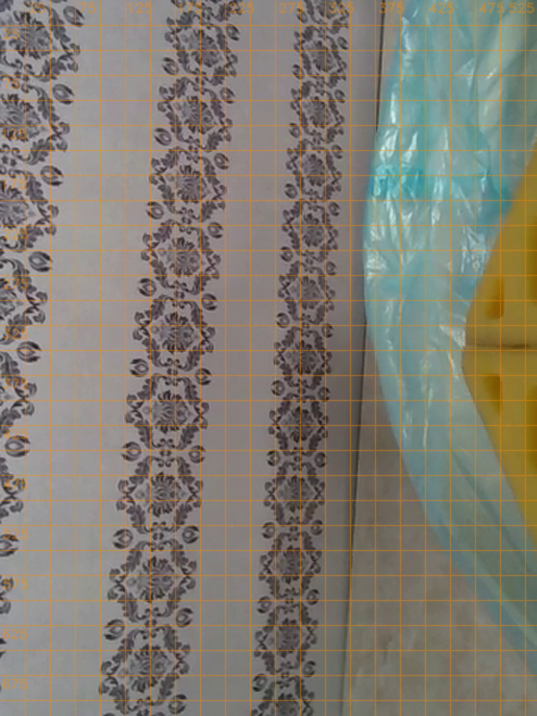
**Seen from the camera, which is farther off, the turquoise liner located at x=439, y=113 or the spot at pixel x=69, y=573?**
The spot at pixel x=69, y=573

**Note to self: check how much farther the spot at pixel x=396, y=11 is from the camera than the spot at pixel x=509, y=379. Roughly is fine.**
21 inches

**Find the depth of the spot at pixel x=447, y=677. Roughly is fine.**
18 inches

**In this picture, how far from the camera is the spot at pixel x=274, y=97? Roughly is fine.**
21 inches

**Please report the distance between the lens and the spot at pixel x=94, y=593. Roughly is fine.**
16 inches

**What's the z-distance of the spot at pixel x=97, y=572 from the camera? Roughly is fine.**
16 inches

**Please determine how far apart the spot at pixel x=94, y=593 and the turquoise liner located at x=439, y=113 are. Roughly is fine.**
14 inches

